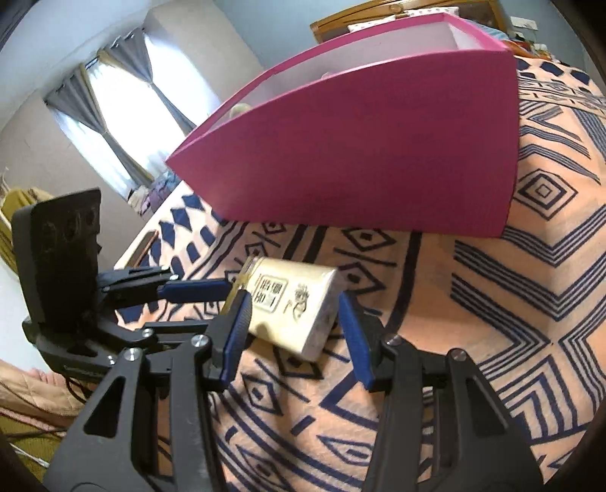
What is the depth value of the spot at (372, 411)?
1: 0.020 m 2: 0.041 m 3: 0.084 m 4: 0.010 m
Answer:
3
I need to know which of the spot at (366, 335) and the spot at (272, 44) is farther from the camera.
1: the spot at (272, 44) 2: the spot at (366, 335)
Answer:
1
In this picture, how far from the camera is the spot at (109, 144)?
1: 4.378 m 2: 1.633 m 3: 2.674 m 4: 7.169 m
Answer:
2
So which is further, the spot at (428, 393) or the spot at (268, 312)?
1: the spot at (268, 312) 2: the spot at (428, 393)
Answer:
1
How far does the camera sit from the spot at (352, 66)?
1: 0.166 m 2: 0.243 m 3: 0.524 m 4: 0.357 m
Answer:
2
